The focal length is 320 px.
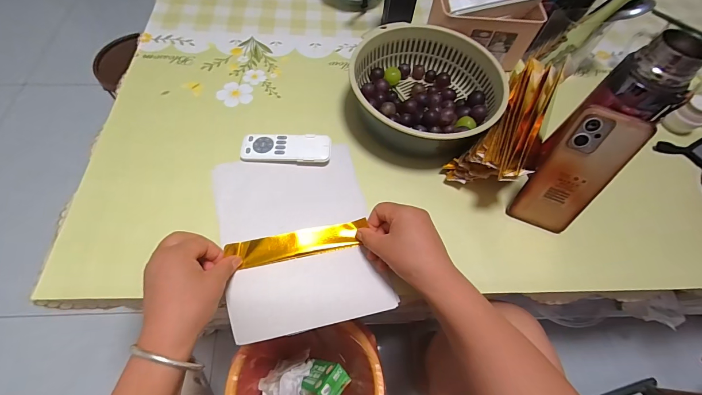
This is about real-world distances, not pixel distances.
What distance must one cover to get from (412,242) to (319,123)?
26.1 cm

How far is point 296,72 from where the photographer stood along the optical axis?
0.56 m

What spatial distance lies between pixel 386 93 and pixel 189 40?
1.229 feet

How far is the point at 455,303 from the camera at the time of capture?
0.32 metres

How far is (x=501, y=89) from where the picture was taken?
46.7 centimetres

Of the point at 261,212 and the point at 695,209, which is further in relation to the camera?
the point at 695,209

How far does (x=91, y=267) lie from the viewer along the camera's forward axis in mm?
373

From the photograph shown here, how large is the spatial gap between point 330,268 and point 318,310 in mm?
52

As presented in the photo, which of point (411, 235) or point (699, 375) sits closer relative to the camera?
point (411, 235)

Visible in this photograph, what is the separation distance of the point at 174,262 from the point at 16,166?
1.13 meters

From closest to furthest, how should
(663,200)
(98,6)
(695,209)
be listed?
(695,209), (663,200), (98,6)

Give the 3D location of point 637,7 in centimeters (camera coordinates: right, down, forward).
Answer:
(45.4, -30.1, 51.1)

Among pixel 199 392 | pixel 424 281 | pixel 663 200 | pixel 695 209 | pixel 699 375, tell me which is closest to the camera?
pixel 424 281

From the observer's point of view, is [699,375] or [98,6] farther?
[98,6]

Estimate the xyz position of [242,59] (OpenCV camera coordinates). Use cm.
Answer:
(-19.0, -24.2, 56.5)

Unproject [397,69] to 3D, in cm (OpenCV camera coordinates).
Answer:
(7.6, -21.2, 53.2)

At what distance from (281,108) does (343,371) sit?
0.48 m

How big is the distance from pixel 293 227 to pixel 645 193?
66.1cm

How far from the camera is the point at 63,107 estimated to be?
3.762 ft

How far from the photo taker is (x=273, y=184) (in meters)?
0.45

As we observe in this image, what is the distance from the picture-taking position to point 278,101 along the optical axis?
525 millimetres

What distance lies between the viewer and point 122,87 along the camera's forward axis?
0.51 metres

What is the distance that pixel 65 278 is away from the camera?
14.20 inches
